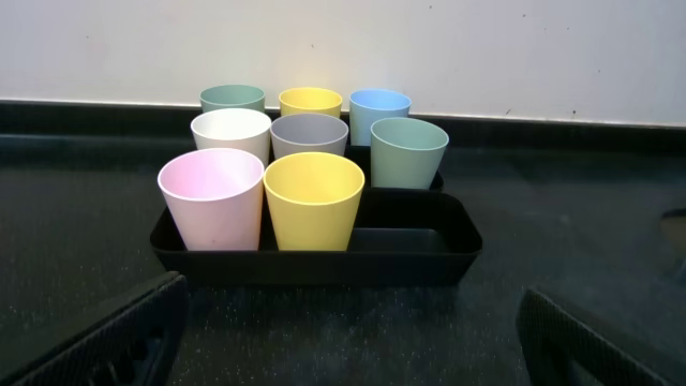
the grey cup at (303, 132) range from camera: 369 mm.
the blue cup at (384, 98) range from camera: 458 mm.
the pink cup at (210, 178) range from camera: 280 mm.
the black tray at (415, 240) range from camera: 339 mm.
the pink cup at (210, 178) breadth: 65 mm.
